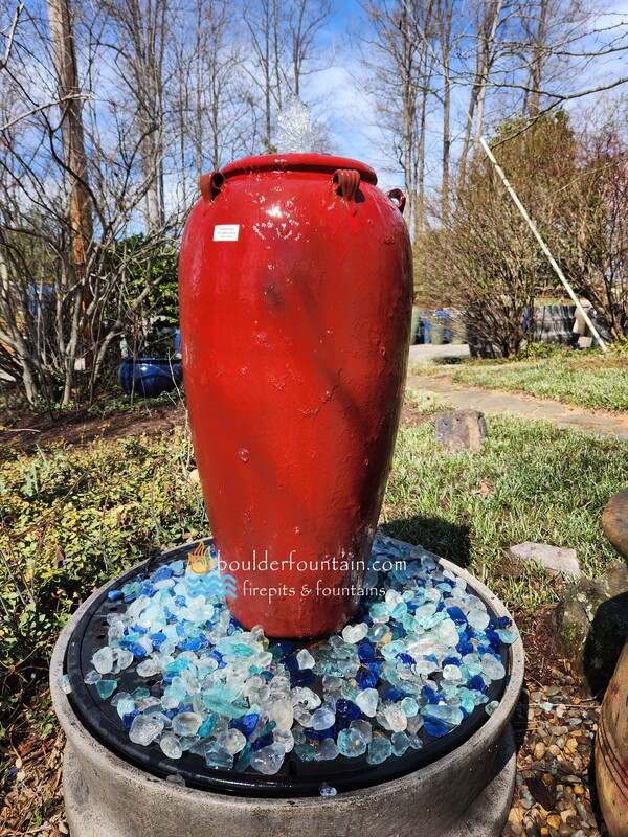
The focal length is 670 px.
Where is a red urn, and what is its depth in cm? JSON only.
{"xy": [296, 376], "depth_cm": 129.7}
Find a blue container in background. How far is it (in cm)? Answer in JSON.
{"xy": [150, 376], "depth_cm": 490.9}
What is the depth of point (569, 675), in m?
1.726
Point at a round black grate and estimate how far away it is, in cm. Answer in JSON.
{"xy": [219, 777], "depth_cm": 117.0}
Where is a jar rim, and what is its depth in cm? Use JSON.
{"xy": [298, 164], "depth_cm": 131.0}
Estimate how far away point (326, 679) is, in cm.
138.9
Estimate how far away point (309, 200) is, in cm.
127.2
